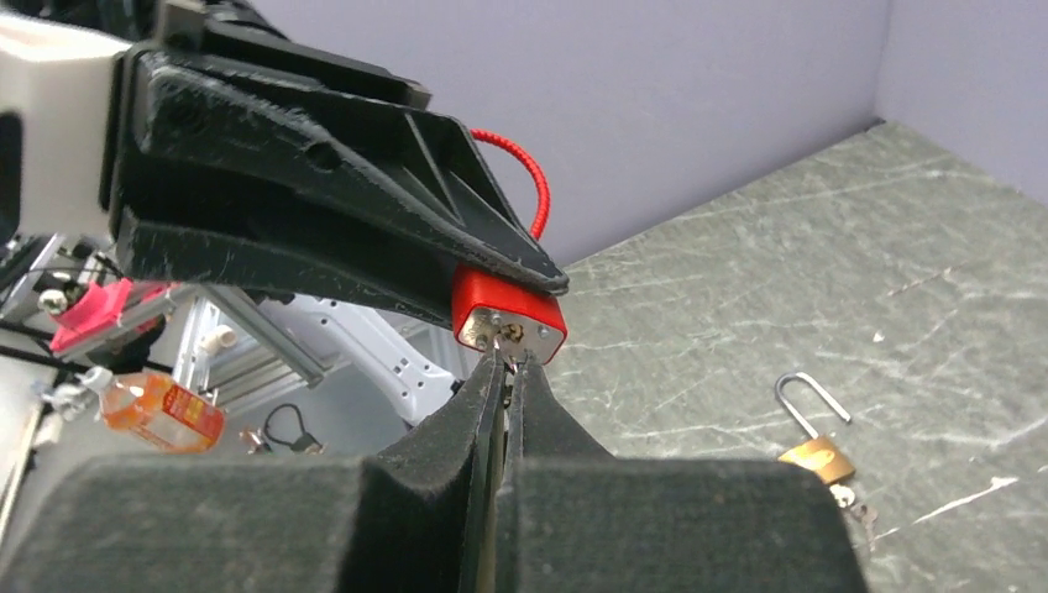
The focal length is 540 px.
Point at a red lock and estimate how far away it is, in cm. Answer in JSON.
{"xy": [499, 311], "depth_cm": 15.8}
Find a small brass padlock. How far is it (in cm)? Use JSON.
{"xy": [817, 454], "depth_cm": 54.1}
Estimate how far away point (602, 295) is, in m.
0.80
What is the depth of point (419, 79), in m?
0.65
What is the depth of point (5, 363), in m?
2.50
